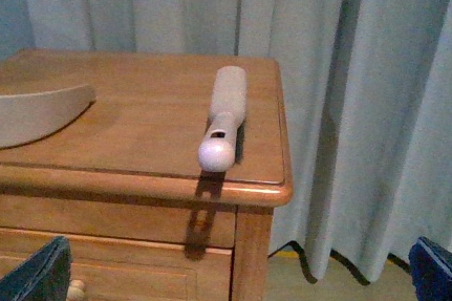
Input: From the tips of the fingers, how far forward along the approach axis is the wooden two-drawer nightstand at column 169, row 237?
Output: 27.4 centimetres.
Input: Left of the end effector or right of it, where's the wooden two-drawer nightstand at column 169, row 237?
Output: Left.
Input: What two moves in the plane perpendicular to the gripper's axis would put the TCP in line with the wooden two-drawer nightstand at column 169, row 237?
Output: 4.6 centimetres to the left / 23.1 centimetres down.
